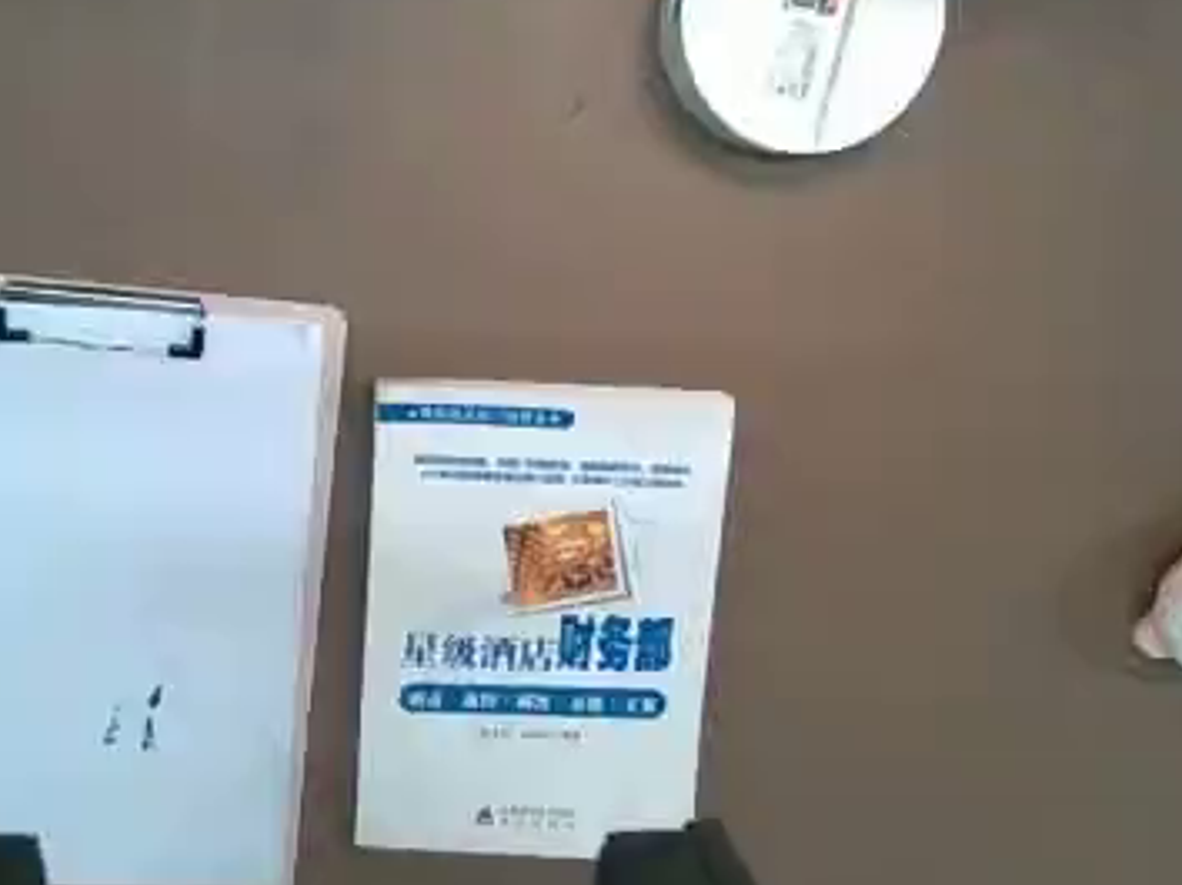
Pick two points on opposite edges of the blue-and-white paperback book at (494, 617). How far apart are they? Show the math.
Real size ~ 16.7 cm
Edge pixels: (369, 611), (709, 628)
Apparent size = sqrt((709 - 369)**2 + (628 - 611)**2) = 340 px
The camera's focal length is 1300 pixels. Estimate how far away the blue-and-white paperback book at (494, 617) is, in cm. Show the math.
Depth = focal length * real size / apparent size = 1300 * 16.7 / 340 = 63.9 cm
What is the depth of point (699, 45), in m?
0.551
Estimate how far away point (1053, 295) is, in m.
0.624
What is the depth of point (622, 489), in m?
0.616
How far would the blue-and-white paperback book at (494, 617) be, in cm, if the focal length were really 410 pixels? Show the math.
Depth = focal length * real size / apparent size = 410 * 16.7 / 340 = 20.1 cm
